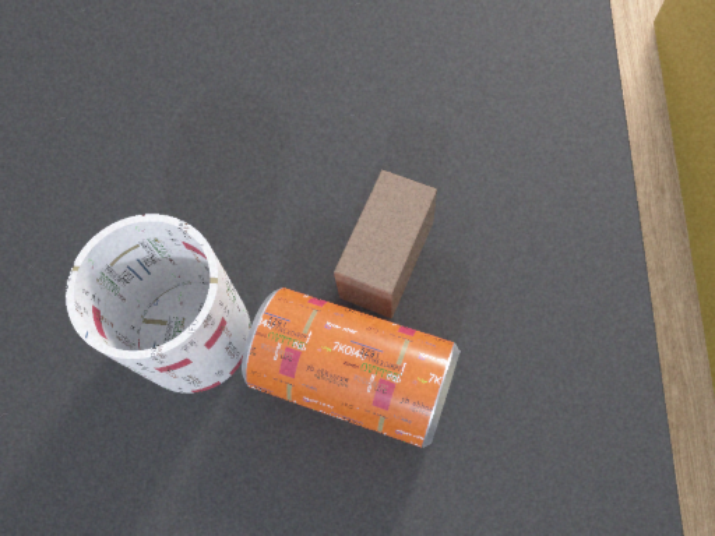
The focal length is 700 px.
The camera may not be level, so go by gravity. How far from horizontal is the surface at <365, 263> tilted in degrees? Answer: 0 degrees.
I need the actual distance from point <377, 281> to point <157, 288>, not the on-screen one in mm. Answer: 156 mm.
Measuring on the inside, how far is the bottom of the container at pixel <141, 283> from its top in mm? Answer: 100 mm.
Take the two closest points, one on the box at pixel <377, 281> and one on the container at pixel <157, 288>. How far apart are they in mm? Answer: 63 mm.
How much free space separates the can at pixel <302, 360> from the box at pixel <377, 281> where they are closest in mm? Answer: 13 mm.
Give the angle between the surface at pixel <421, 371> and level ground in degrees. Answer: 5 degrees.
